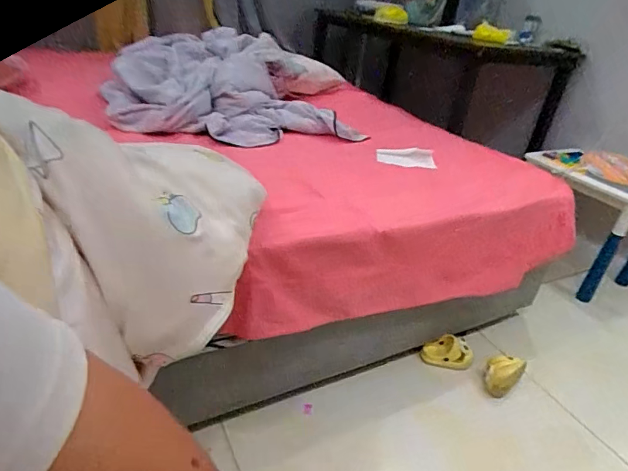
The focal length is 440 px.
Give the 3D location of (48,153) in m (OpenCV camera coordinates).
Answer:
(-0.352, -0.109, 0.584)

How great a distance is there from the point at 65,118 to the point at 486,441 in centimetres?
104.6

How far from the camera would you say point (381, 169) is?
4.045 feet

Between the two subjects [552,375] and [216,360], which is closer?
[216,360]

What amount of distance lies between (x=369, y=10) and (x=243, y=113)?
47.16 inches

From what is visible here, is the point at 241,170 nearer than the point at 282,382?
Yes

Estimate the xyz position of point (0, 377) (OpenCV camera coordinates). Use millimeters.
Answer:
(-147, 67, 206)

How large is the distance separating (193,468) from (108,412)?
6.8cm

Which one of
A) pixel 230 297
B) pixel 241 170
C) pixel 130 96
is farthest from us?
pixel 130 96

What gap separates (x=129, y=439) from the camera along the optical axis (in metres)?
0.270

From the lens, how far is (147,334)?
0.582 meters

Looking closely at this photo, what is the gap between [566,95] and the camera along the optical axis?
192.2cm

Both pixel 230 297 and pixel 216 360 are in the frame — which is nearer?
pixel 230 297

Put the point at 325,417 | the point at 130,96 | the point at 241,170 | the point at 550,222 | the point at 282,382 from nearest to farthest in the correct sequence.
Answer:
1. the point at 241,170
2. the point at 282,382
3. the point at 325,417
4. the point at 550,222
5. the point at 130,96

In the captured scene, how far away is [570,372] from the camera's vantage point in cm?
123.9

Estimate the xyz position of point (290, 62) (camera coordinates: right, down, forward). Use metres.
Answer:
(-0.101, -0.753, 1.918)

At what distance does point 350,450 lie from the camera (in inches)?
36.88

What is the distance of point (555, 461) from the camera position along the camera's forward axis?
3.195 feet

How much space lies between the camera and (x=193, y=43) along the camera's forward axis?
4.543 feet

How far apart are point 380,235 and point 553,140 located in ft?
5.432

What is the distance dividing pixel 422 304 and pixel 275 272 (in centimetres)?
41.3

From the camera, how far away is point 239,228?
0.690 m

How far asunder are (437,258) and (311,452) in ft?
1.628
